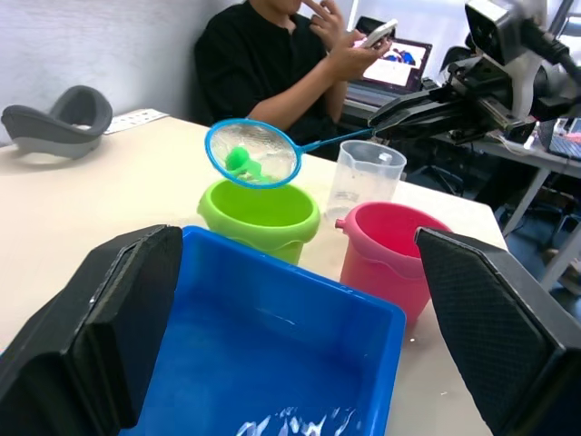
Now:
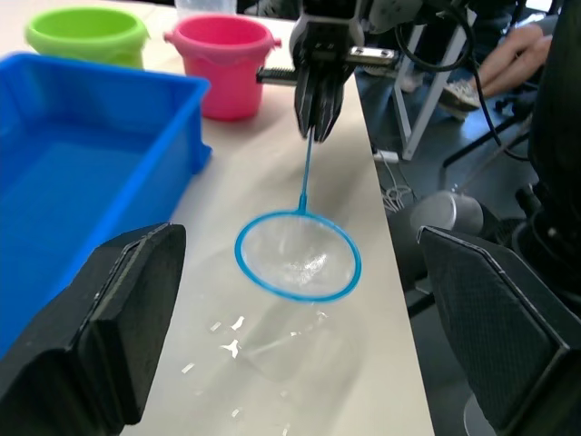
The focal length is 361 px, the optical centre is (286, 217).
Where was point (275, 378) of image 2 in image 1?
out of view
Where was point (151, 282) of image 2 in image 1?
on the gripper
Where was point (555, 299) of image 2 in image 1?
on the gripper
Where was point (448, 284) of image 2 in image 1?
on the gripper
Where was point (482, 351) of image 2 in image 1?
on the gripper
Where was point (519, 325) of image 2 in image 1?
on the gripper
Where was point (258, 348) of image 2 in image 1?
out of view
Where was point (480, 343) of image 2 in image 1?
on the gripper
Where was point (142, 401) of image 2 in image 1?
on the gripper
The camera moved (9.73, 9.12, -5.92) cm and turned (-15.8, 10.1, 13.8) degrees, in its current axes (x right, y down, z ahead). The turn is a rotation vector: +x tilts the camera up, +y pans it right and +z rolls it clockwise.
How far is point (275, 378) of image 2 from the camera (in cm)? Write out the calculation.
Match in image 1: out of view, so can't triangulate
Estimated depth ≈ 23.8 cm
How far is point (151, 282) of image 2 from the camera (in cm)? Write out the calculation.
Match in image 1: it moves with the camera, so can't triangulate
Estimated depth ≈ 7.2 cm
